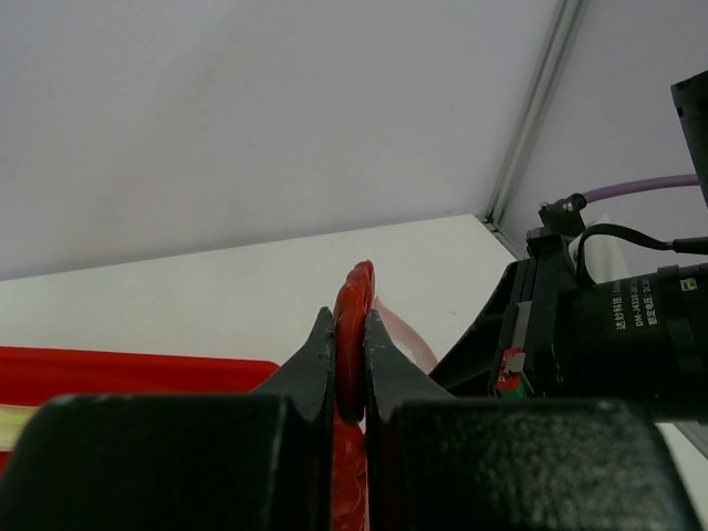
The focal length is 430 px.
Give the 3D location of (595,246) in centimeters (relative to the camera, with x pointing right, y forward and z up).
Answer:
(13.0, 23.5, 1.2)

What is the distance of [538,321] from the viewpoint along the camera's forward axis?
0.166 m

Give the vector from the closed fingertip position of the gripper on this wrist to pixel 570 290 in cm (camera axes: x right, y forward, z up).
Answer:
(9.4, 3.6, 0.8)

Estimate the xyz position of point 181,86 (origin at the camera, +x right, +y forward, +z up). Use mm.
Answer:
(-224, 546, 232)

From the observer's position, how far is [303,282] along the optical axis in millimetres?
678

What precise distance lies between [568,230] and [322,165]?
509mm

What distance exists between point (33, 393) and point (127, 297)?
0.180 meters

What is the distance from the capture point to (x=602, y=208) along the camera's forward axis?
0.687m

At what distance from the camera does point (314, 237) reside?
77.2 centimetres

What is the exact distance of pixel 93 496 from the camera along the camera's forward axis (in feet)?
0.099

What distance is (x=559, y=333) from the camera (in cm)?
15.9

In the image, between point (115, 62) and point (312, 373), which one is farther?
point (115, 62)

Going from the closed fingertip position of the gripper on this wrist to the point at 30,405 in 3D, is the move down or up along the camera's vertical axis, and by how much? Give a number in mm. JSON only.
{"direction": "down", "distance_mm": 130}

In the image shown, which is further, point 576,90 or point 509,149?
point 509,149

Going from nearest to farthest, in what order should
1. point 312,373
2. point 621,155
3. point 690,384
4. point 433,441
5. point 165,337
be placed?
point 433,441 < point 312,373 < point 690,384 < point 165,337 < point 621,155

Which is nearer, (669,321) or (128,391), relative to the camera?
(669,321)

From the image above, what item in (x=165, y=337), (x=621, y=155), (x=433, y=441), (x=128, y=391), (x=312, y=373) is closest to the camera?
(x=433, y=441)

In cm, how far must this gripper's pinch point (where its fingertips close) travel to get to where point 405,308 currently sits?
51.7

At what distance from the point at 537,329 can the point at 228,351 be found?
1.542 ft

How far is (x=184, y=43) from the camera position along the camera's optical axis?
51.7 centimetres

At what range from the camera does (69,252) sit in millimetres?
629

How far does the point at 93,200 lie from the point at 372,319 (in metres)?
0.601

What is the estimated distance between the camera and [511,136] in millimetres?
817

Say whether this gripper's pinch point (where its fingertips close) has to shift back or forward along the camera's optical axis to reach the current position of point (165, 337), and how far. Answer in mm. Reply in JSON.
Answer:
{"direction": "forward", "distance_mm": 416}

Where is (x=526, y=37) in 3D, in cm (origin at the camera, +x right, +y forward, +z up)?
(27.2, 69.2, 37.4)

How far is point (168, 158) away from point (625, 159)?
66.2cm

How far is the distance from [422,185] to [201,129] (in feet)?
1.320
